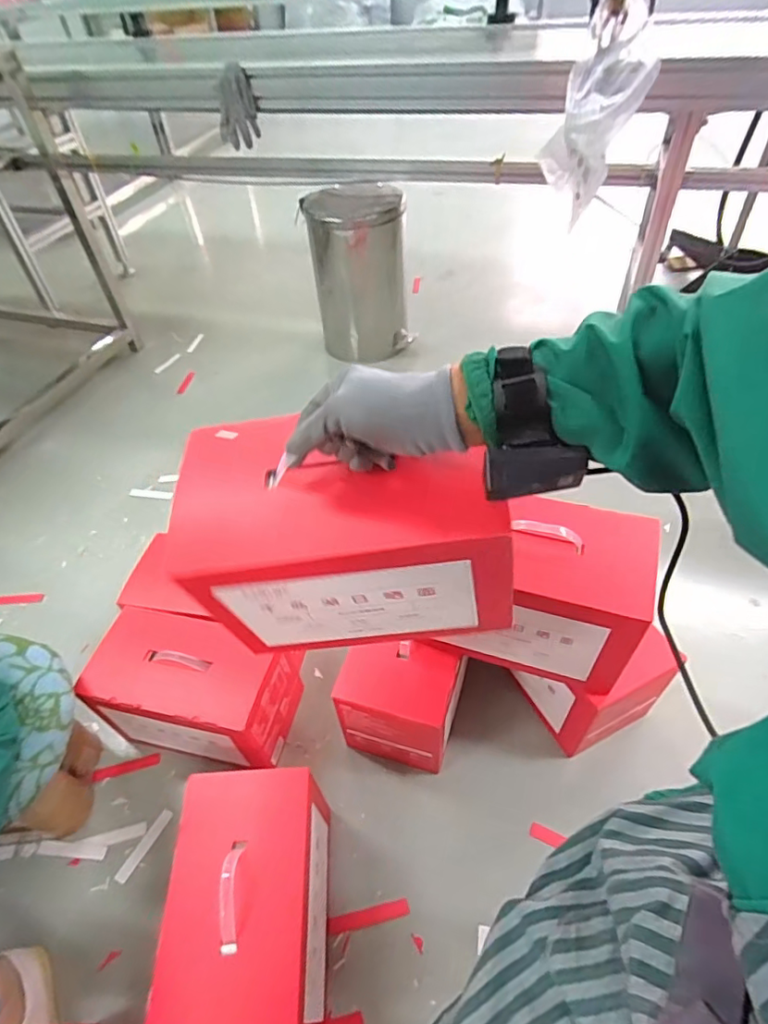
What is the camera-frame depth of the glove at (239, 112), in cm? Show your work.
Edges: (230, 62), (240, 150)
True span across the view ≈ 22.3 cm
Span in the image = √((240 - 230)² + (150 - 62)²) = 89 px
Focal length ≈ 550 px
Depth = focal length · true span / span in the image = 550 · 22.3 / 89 = 137.8 cm
